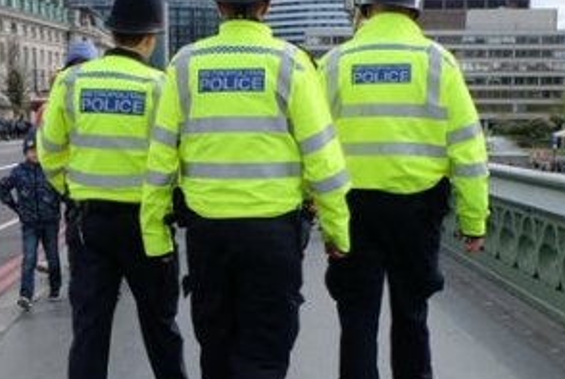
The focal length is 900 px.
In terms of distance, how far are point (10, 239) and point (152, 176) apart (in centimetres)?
877

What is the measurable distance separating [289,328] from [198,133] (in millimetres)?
799

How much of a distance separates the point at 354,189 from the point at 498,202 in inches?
185

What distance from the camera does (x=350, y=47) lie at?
4187mm

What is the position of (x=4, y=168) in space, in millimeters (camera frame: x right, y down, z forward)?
(-7796, -595, 24993)

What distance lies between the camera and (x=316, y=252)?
11.2 meters

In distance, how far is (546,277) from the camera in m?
7.04

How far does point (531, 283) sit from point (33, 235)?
4.15m

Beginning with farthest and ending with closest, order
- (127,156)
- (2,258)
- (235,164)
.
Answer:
1. (2,258)
2. (127,156)
3. (235,164)

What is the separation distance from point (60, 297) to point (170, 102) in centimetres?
491

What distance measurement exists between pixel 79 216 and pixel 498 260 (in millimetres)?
5309

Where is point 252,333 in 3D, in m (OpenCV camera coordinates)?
(-0.11, 0.54, 3.35)

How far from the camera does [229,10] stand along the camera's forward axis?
3542 millimetres

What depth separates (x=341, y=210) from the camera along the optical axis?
3394mm

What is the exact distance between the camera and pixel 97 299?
394cm

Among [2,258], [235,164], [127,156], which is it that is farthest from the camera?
[2,258]

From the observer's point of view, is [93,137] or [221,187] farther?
[93,137]

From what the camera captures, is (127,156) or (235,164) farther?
(127,156)

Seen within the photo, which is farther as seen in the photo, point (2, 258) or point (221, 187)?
point (2, 258)

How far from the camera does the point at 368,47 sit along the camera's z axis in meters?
4.10

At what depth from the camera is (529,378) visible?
212 inches

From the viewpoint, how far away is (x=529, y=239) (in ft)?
24.7

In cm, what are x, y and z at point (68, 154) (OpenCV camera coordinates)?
(-102, -16, 426)
